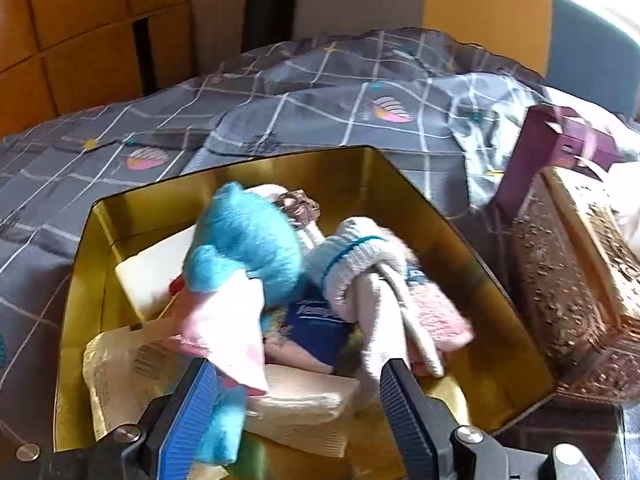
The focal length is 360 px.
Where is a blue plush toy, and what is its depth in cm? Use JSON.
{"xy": [242, 232], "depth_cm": 18.1}
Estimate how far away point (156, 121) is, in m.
0.516
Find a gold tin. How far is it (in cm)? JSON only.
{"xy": [502, 372], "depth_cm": 20.5}
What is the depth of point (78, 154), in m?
0.466
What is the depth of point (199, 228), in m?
0.187
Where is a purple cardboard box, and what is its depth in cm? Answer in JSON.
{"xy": [557, 136], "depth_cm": 24.0}
